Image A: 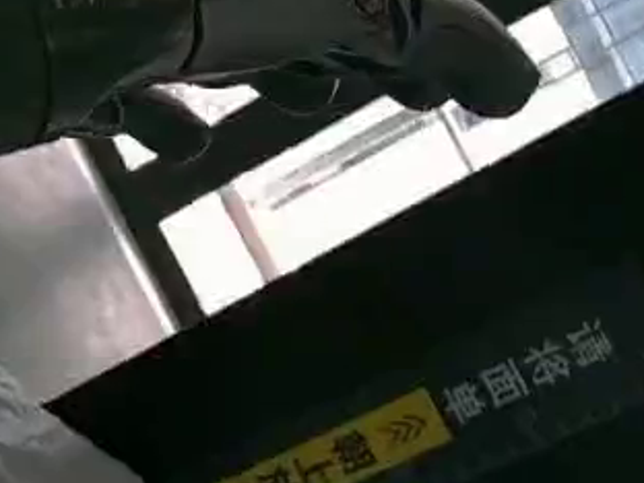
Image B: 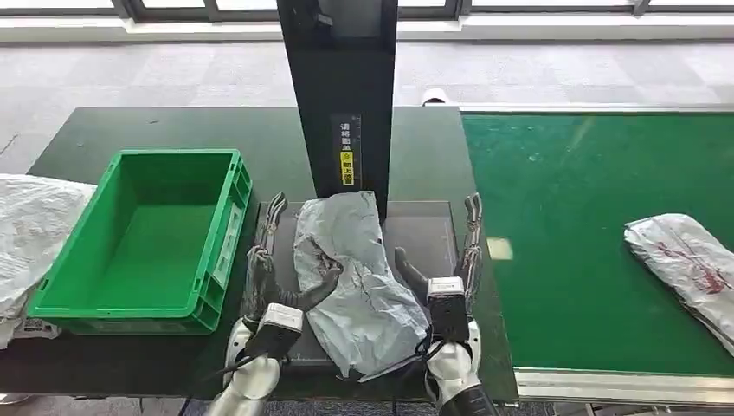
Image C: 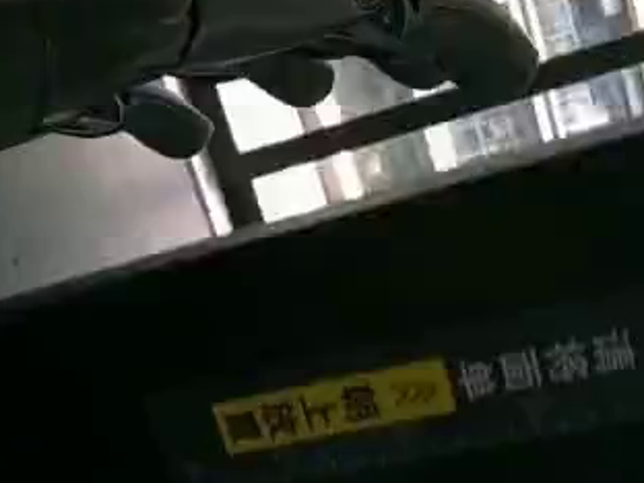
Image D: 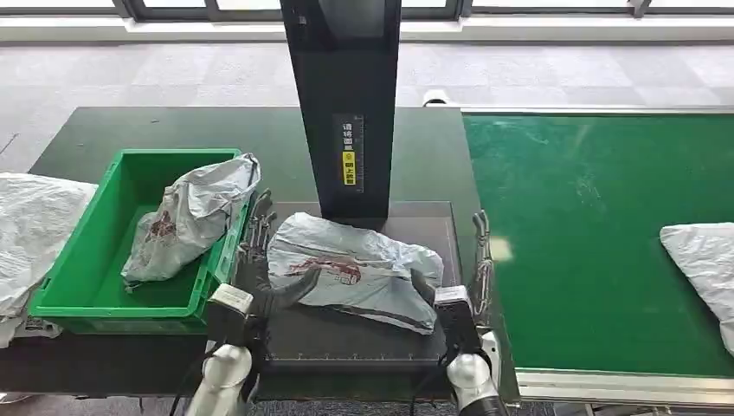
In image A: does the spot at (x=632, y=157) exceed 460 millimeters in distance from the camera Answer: no
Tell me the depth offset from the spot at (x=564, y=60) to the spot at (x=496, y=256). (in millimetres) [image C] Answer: -1672
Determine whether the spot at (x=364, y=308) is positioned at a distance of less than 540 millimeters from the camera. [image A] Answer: yes
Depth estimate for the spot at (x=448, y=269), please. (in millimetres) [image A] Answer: 299
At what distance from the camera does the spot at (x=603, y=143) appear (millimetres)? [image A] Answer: 289
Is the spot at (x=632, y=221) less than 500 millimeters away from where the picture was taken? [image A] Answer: yes
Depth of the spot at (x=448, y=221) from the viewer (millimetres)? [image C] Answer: 292
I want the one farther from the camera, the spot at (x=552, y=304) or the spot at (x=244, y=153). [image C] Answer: spot at (x=244, y=153)
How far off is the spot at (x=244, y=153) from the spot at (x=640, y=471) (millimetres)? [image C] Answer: 1951
